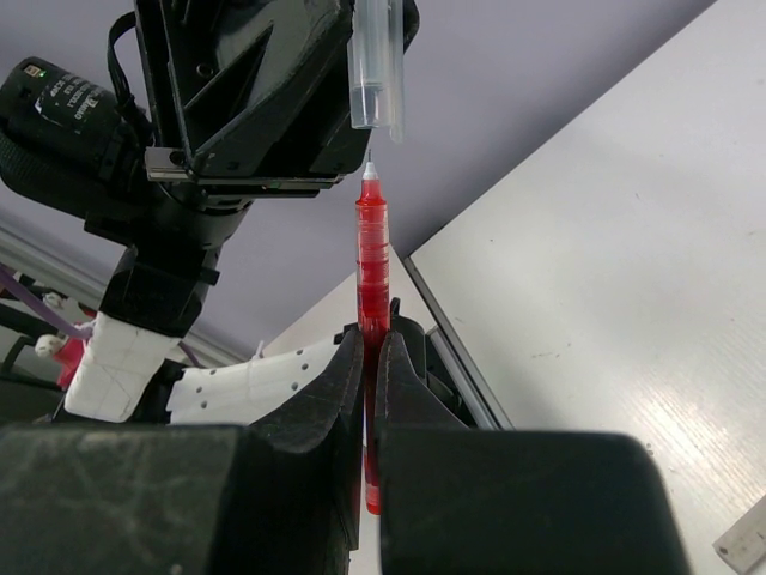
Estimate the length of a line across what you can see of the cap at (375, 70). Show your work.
True size ≈ 1.4 cm
Endpoints: (349, 70), (402, 71)
Size in pixels = √((402 − 349)² + (71 − 70)²) = 53 px
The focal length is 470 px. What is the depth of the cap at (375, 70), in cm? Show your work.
Distance = focal length × true size ÷ size in pixels = 470 × 1.4 ÷ 53 = 12.4 cm
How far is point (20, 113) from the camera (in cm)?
21.3
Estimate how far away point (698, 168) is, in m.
0.474
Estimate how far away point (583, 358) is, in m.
0.437
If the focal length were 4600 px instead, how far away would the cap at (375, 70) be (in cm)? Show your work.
Distance = focal length × true size ÷ size in pixels = 4600 × 1.4 ÷ 53 = 121.5 cm
